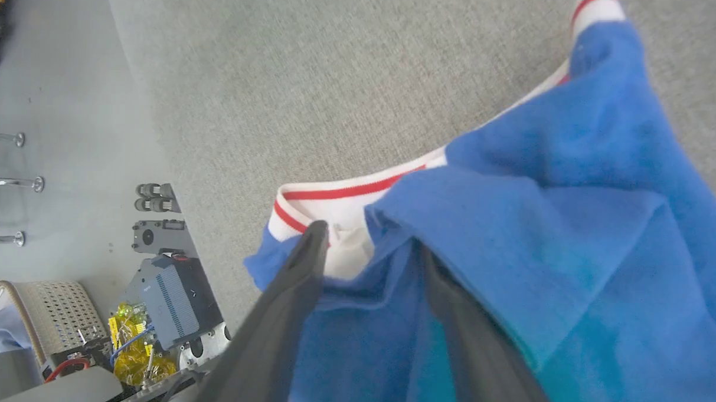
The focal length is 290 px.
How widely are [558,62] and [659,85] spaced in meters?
0.036

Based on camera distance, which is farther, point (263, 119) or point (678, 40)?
point (263, 119)

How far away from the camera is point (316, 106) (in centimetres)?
14.7

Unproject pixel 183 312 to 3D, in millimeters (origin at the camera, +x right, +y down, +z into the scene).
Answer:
(-262, 168, 435)

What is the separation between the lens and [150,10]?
7.83 inches

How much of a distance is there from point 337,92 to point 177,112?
4.74 inches

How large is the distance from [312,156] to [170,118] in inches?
4.67

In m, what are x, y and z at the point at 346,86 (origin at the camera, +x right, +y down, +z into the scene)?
(-0.005, -0.056, 0.141)

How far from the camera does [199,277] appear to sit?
0.463 meters

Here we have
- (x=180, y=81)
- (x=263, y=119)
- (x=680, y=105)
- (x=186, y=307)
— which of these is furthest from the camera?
(x=186, y=307)

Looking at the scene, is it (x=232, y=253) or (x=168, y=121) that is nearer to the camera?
(x=232, y=253)

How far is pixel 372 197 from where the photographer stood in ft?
0.434

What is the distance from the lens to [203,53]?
18.0cm

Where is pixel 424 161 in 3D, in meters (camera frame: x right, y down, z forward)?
(0.029, -0.017, 0.124)

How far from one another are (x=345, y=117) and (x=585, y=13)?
9.5cm

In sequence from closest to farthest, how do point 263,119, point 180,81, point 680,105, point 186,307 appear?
point 680,105
point 263,119
point 180,81
point 186,307

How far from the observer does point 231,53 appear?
0.171 m

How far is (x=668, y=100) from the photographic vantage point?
0.326 feet

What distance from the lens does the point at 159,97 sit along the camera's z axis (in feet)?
0.655

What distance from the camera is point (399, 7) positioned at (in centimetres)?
13.3

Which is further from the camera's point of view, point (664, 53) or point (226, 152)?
point (226, 152)

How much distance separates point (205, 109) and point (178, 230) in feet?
1.132

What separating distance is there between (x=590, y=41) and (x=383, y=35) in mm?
83
